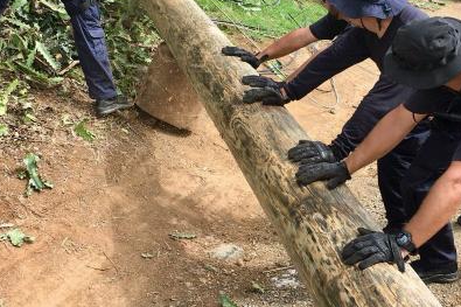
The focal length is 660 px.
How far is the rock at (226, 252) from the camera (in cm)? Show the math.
Edges: (209, 252), (243, 255)
True size ≈ 21.9 cm
Size in pixels = √((243 - 209)² + (255 - 252)²) = 34 px
Distance from the camera = focal length · true size / size in pixels = 660 · 21.9 / 34 = 425.1 cm
